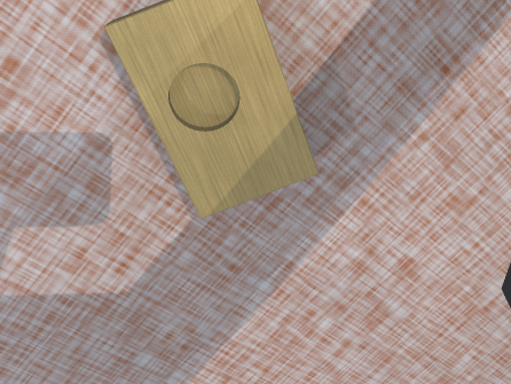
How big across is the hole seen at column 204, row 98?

1.2 in

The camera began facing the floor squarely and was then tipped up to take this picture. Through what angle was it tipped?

28 degrees

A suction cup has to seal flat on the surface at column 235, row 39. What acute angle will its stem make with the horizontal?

90 degrees

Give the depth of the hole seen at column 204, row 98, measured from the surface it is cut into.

0.2 in

